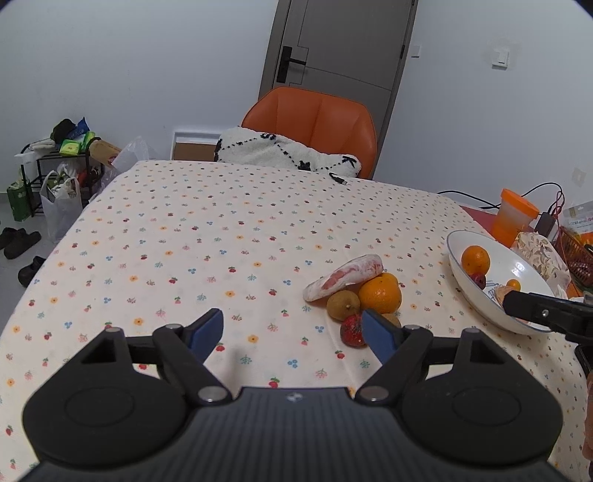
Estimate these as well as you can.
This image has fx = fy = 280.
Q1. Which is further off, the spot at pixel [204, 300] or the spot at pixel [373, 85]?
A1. spot at pixel [373, 85]

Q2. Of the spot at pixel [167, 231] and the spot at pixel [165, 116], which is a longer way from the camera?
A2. spot at pixel [165, 116]

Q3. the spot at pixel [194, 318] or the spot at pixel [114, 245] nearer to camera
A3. spot at pixel [194, 318]

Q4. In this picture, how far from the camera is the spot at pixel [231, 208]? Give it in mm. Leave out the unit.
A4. 354

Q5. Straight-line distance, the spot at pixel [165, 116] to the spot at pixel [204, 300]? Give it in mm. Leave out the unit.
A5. 1621

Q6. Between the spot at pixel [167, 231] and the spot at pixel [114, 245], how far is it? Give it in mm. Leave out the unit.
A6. 63

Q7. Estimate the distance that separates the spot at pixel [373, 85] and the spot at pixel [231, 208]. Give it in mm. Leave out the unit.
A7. 1658

